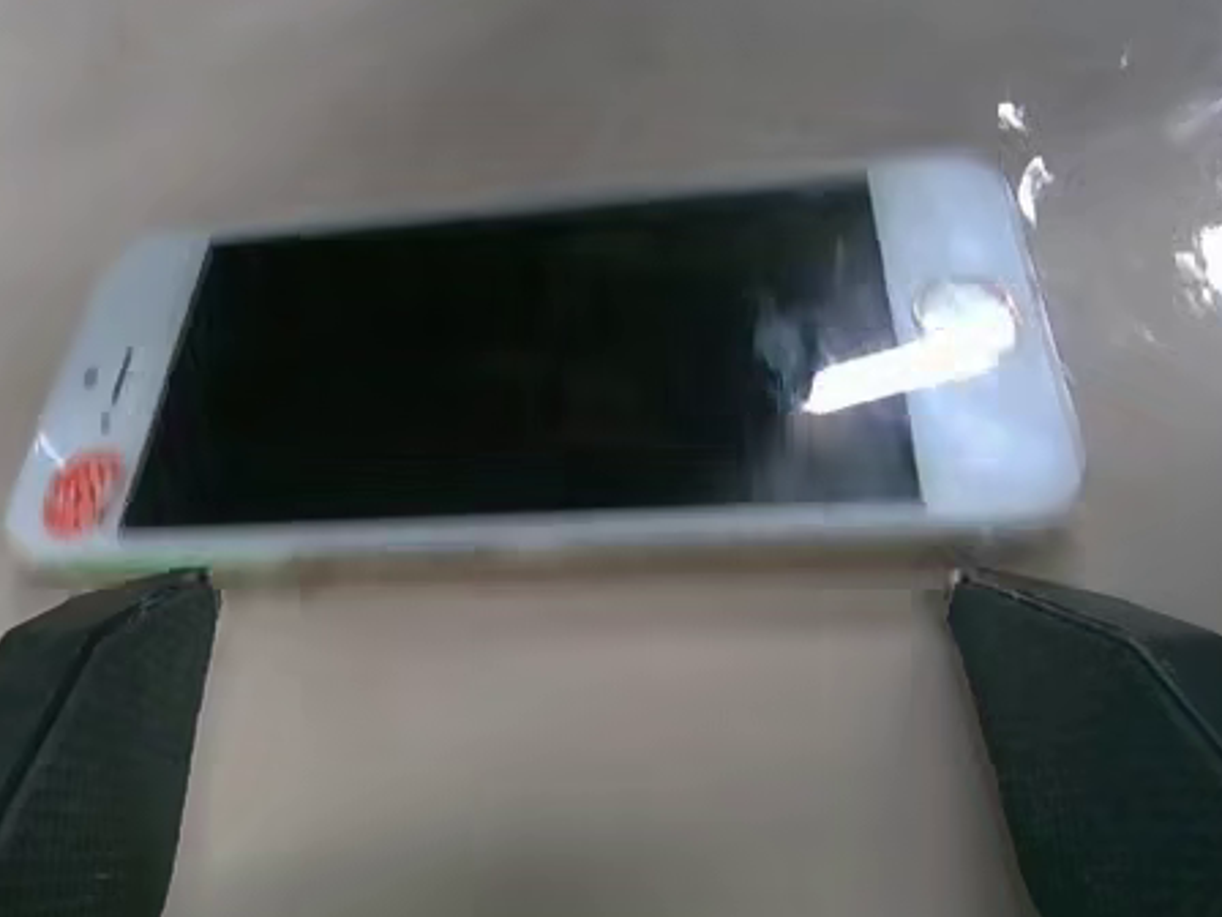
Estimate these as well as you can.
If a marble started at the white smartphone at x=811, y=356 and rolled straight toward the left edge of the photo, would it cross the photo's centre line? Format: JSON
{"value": "yes"}

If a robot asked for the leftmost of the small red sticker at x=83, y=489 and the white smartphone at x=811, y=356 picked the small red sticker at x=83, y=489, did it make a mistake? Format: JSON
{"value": "no"}

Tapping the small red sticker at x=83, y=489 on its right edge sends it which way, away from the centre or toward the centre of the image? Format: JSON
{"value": "away from the centre"}

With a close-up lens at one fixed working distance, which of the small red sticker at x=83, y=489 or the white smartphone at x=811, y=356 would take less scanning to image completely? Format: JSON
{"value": "the small red sticker"}

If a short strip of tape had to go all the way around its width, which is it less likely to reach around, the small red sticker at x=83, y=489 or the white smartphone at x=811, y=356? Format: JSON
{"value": "the white smartphone"}

